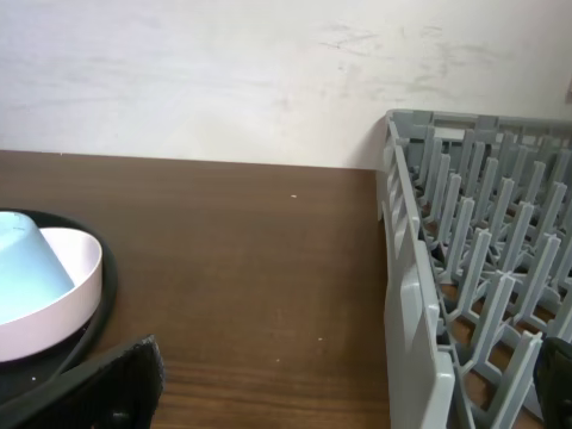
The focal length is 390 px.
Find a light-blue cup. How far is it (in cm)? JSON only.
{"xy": [17, 278], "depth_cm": 26.5}
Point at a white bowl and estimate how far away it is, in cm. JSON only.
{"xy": [1, 343], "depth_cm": 25.9}
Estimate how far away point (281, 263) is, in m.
0.402
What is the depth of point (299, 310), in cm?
34.4
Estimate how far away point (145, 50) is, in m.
0.538
